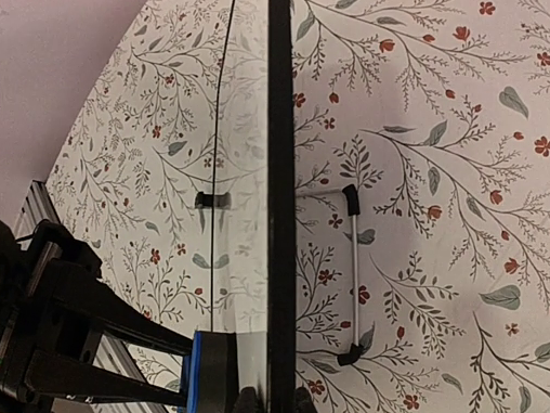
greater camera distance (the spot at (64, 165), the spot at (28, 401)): spot at (64, 165)
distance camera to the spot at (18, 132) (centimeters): 59.1
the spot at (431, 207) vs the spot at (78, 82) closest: spot at (431, 207)
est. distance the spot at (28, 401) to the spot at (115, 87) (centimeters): 52.3
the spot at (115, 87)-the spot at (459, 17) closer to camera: spot at (459, 17)
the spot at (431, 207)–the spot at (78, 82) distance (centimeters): 65.0
